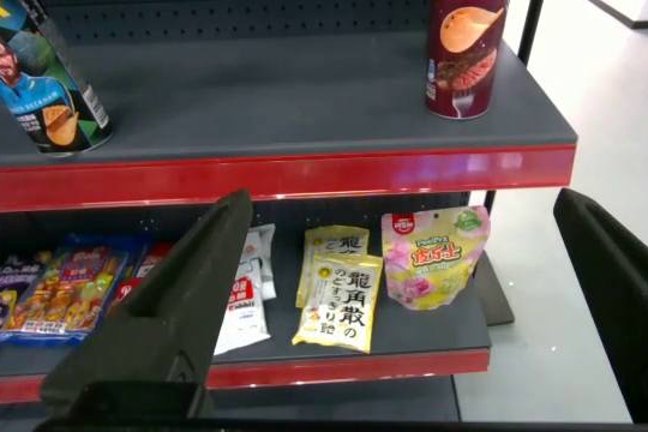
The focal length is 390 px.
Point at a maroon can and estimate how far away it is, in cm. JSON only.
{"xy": [465, 54], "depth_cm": 34.4}
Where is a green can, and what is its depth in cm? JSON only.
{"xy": [48, 78], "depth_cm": 31.3}
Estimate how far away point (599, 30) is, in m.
2.88
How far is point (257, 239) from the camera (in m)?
0.77
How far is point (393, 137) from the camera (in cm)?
36.0
